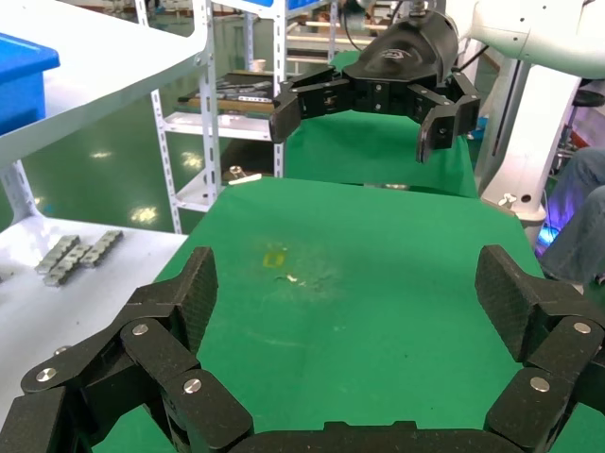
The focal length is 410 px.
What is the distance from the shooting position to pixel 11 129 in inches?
14.31

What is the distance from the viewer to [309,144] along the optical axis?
1214mm

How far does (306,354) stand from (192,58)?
0.442 metres

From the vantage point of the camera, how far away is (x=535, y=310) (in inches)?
4.55

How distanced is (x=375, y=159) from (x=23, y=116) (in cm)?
98.0

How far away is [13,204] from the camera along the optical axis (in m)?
0.813

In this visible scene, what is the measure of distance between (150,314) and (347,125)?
1.127 m

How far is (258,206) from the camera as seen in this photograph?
741 mm

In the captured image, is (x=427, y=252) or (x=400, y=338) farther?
(x=427, y=252)

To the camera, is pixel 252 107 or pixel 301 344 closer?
pixel 301 344

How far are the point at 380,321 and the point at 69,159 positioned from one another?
2460 millimetres

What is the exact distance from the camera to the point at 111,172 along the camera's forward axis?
2.327m

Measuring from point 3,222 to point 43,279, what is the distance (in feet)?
5.257

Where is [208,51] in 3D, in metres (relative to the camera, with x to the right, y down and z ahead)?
(-0.142, -0.266, 0.630)

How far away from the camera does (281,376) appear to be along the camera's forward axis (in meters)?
0.454

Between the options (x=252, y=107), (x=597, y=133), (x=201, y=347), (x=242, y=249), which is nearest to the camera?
(x=201, y=347)

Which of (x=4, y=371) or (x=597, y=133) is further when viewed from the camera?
(x=597, y=133)

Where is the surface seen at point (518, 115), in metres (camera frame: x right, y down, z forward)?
(0.813, -0.418, 1.515)

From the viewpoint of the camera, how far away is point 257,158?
2166 millimetres

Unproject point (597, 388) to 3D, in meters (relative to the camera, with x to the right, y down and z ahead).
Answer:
(0.073, 0.040, 0.097)

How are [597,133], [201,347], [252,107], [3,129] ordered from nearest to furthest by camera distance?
[3,129]
[201,347]
[252,107]
[597,133]

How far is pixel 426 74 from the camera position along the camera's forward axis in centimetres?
33.7
